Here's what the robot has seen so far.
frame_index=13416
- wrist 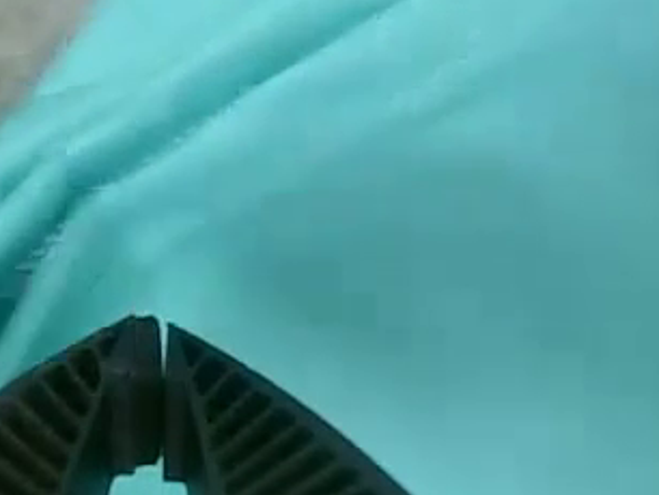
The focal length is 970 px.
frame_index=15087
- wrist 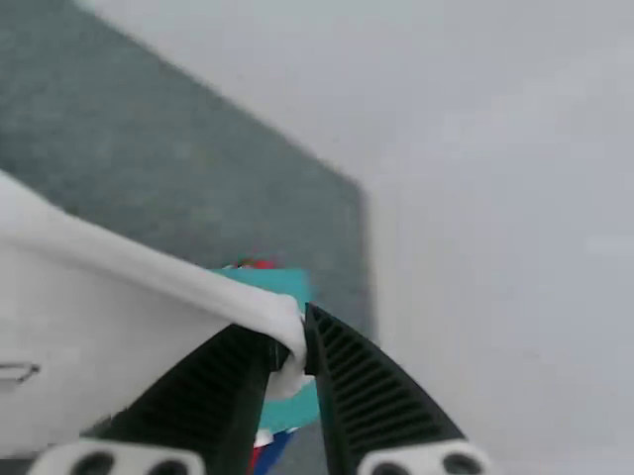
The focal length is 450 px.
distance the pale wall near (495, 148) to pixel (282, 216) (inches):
12
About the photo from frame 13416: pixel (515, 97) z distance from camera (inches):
6
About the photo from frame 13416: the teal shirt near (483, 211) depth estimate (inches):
7
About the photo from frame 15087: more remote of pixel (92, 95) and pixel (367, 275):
pixel (367, 275)
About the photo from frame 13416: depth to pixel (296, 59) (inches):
6
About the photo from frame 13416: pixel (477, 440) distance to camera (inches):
7
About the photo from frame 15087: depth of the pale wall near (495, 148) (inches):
24
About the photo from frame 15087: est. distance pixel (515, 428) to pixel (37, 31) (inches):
25
